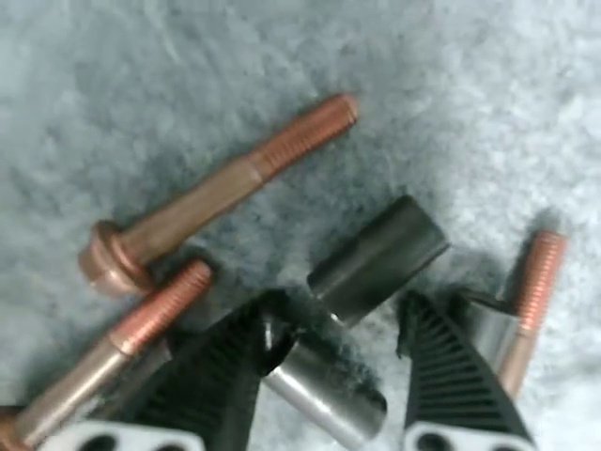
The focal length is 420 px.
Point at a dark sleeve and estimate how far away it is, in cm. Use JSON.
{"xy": [380, 258], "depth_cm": 10.2}
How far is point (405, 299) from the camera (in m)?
0.119
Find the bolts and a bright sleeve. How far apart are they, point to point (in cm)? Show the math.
Bolts: at (216, 194), depth ~ 9.5 cm
Bright sleeve: at (324, 390), depth ~ 10.9 cm
Offset across the image ~ 5.5 cm
Depth offset = 10.9 - 9.5 = 1.4 cm
Distance = sqrt(offset across the image**2 + depth offset**2) = sqrt(5.5**2 + 1.4**2) = 5.7 cm
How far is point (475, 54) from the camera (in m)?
0.099
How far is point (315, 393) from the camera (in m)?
0.108
